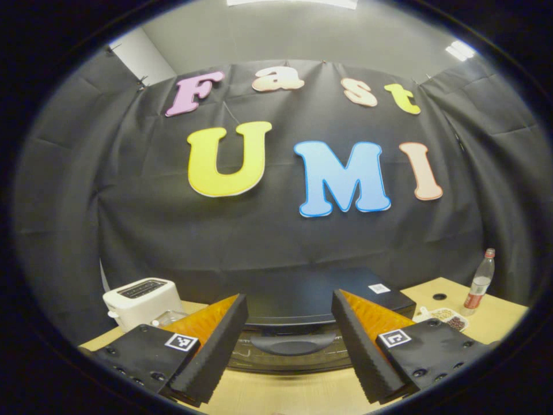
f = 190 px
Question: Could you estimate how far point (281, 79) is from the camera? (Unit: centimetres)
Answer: 75.1 centimetres.

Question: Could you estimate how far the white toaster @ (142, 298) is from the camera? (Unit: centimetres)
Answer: 30.5 centimetres.

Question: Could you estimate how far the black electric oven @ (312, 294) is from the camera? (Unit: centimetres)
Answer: 31.4 centimetres.

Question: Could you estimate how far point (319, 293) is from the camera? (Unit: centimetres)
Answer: 31.4 centimetres.

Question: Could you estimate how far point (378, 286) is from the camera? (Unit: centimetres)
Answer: 28.9 centimetres.

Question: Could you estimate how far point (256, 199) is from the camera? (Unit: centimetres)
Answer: 64.1 centimetres.

